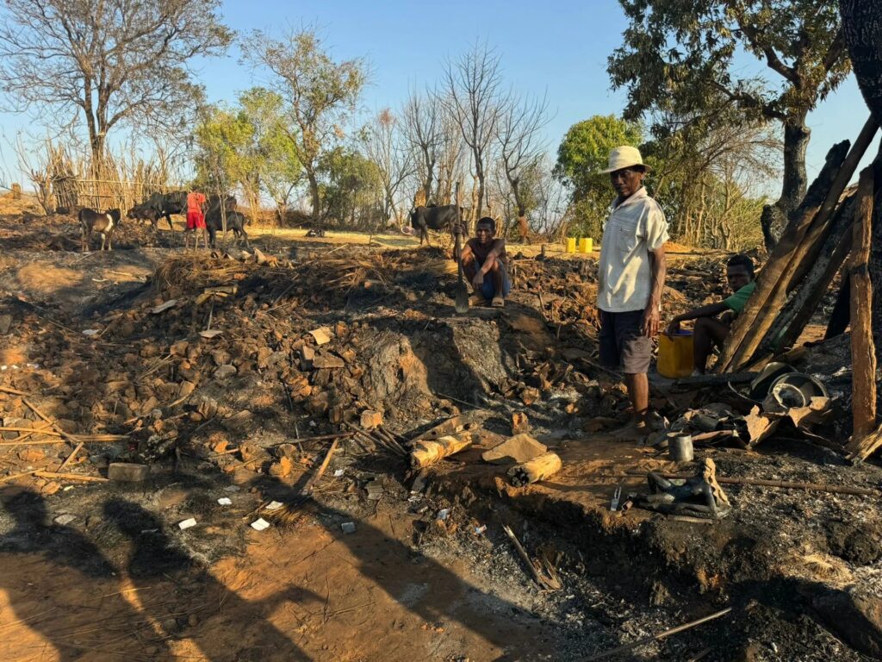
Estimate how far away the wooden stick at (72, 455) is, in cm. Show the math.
Edges: (82, 442), (58, 472)
True size: about 29.0 cm
Apparent size = sqrt((82 - 58)^2 + (472 - 442)^2) = 38 px
Focal length: about 590 px
Distance = focal length * true size / apparent size = 590 * 29.0 / 38 = 450.3 cm
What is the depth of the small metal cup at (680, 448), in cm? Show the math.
Edges: (680, 432), (680, 463)
True size: about 16.3 cm
Apparent size = 463 - 432 = 31 px
Distance = focal length * true size / apparent size = 590 * 16.3 / 31 = 310.2 cm
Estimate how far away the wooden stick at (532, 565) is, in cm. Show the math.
Edges: (506, 525), (553, 591)
True size: about 40.6 cm
Apparent size = sqrt((553 - 506)^2 + (591 - 525)^2) = 81 px
Distance = focal length * true size / apparent size = 590 * 40.6 / 81 = 295.7 cm
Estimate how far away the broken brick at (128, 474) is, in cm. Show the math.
Edges: (107, 471), (150, 472)
True size: about 30.6 cm
Apparent size = sqrt((150 - 107)^2 + (472 - 471)^2) = 43 px
Distance = focal length * true size / apparent size = 590 * 30.6 / 43 = 419.9 cm
